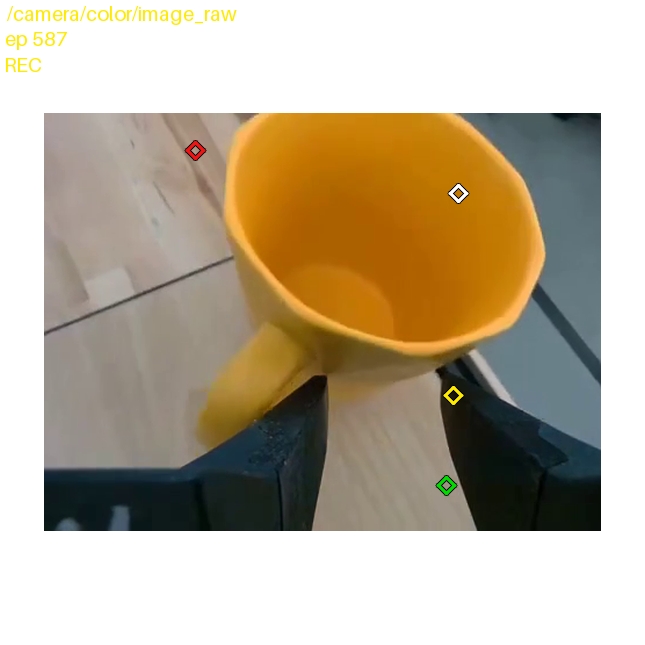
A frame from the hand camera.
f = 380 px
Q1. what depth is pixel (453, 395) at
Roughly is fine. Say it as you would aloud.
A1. nine centimetres

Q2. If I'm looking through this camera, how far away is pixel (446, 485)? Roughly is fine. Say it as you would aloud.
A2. eighteen centimetres

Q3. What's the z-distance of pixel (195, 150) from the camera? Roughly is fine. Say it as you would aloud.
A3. twenty-eight centimetres

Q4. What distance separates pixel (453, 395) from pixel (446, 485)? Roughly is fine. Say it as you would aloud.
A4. ten centimetres

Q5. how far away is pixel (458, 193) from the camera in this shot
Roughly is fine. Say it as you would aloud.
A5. twelve centimetres

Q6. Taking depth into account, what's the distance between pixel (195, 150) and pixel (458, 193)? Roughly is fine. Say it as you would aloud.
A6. twenty-two centimetres

